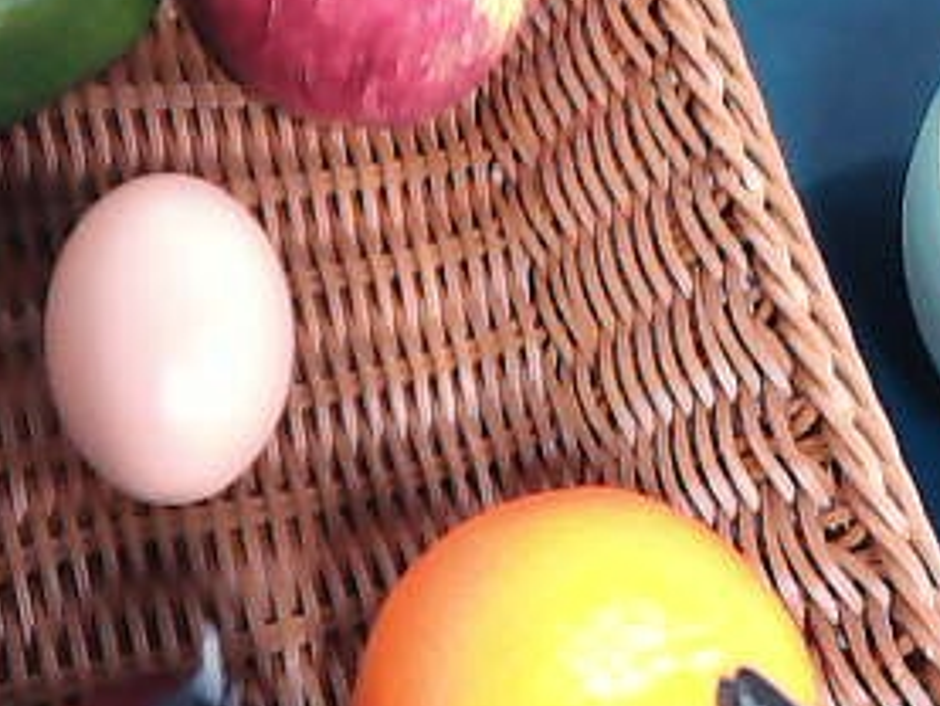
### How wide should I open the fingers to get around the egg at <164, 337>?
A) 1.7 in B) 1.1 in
A)

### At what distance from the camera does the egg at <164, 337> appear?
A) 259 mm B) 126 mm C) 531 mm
A)

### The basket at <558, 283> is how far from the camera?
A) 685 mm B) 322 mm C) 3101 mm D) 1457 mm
B)

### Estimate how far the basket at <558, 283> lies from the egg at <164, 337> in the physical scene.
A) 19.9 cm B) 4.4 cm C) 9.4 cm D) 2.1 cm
C)

